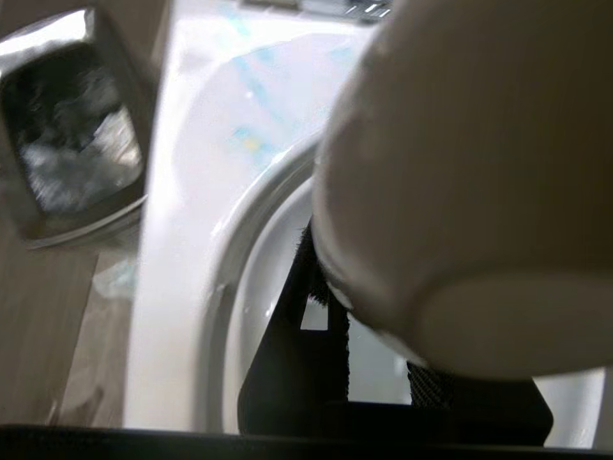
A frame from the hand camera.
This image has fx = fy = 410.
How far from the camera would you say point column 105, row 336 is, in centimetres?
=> Approx. 72.7 cm
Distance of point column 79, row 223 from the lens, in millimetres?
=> Approx. 420 mm
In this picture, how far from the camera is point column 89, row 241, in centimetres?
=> Approx. 42.9 cm
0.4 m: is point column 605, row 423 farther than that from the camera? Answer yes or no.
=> No
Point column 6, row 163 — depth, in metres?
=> Approx. 0.433 m
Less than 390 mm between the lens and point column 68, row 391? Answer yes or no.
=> No
